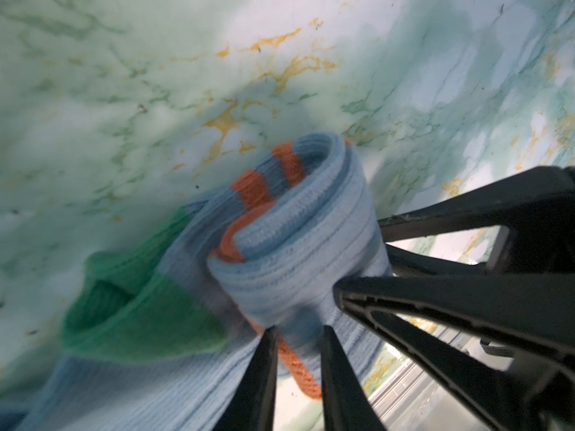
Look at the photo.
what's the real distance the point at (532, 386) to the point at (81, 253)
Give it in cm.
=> About 13.5 cm
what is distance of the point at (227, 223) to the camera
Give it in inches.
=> About 3.4 in
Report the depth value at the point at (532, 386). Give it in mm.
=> About 69 mm
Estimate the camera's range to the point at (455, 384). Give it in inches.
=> About 3.2 in
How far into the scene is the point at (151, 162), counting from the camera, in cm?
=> About 7.3 cm
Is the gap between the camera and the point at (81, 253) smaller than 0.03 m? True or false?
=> False
